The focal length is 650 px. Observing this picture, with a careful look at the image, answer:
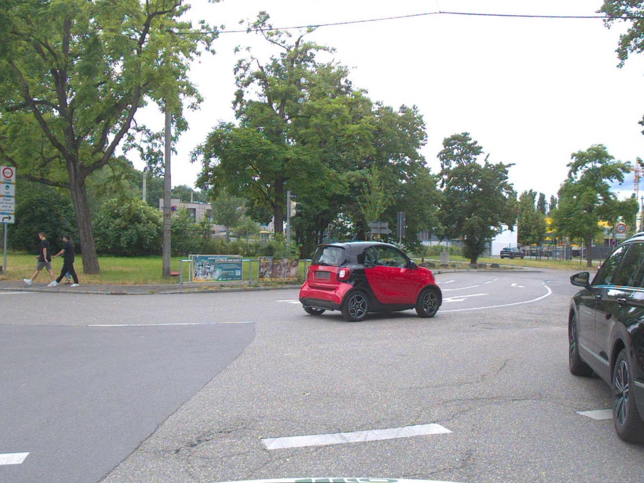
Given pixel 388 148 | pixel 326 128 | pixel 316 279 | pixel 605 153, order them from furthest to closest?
1. pixel 605 153
2. pixel 388 148
3. pixel 326 128
4. pixel 316 279

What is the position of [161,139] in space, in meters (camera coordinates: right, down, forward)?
(-7.06, -4.27, 28.44)

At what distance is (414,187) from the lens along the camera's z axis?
48757 mm

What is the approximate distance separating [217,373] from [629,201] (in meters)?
72.1

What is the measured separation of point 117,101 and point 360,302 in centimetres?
1713

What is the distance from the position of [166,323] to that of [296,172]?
20.1m

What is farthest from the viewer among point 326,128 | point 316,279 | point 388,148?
point 388,148

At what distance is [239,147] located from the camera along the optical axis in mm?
28600

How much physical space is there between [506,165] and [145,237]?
33709 mm

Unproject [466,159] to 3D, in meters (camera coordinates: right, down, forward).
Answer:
(13.97, -7.55, 62.92)

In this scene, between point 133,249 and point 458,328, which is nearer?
point 458,328

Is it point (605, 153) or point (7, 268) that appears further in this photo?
point (605, 153)

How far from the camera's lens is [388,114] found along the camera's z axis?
4996 centimetres

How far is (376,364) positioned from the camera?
8086mm

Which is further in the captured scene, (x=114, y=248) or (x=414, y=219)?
(x=414, y=219)

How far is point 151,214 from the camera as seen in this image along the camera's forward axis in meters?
43.2

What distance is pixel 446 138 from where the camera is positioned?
64.0 meters

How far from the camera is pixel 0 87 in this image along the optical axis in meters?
21.8

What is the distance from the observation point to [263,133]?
29438 millimetres

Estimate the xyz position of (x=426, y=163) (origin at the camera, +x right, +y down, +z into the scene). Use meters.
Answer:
(8.38, -5.93, 52.13)

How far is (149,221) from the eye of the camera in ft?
141

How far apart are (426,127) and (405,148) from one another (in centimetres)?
310

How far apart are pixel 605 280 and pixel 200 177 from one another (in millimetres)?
25418
